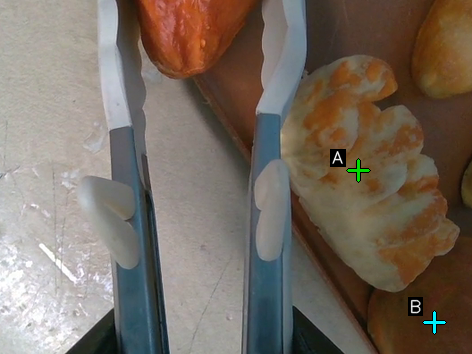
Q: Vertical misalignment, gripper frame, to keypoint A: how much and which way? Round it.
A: 2 cm up
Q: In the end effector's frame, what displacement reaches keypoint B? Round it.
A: 12 cm right, 6 cm down, 6 cm forward
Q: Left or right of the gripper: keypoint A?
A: right
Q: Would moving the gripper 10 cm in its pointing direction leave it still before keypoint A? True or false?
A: false
